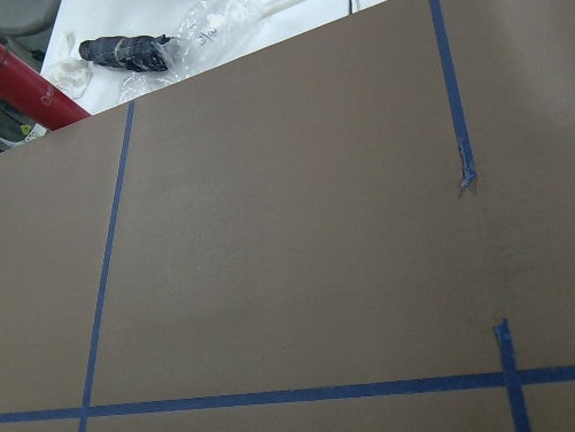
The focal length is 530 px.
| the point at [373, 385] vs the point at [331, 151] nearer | point at [373, 385] |
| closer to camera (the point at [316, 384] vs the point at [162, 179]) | point at [316, 384] |
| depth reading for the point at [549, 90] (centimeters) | 45 |
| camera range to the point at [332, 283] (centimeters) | 47 |
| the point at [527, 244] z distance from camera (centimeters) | 41 |
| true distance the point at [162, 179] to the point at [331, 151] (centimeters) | 21 |
